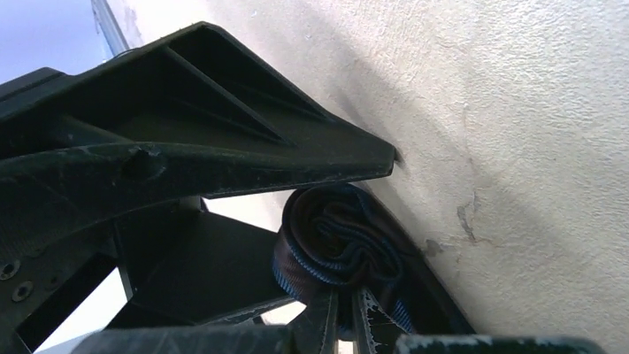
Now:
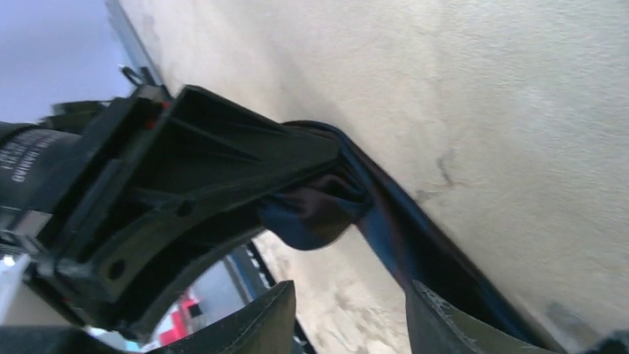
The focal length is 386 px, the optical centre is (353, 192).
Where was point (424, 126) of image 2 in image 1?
[441, 164]
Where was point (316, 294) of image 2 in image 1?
hidden
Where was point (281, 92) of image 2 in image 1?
hidden
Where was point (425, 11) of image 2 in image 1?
[451, 17]
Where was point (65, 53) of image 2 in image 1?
[43, 45]
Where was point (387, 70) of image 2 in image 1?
[397, 89]
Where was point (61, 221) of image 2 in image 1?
moved
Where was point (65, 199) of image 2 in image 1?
moved
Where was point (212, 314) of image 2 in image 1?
hidden
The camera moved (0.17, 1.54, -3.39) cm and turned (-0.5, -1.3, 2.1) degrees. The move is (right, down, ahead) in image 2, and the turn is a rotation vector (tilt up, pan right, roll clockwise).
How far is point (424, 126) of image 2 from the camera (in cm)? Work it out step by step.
Same point in image 1: (441, 164)
Lens distortion: small
Without the rotation = (441, 164) rotated by (0.5, 1.3, -2.1) degrees = (449, 157)
Shift in y = 157 - 126 = 31 px
Pixels from centre = 157 - 192 = -35 px
Depth = (focal length * move down - pixels from centre * move ahead) / shift = (386 * 1.54 - (-35) * (-3.39)) / 31 = (594.44 - 118.65) / 31 = 475.79 / 31 = 15.3 cm
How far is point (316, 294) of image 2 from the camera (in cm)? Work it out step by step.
Same point in image 1: hidden, so can't triangulate
Depth ≈ 30.7 cm
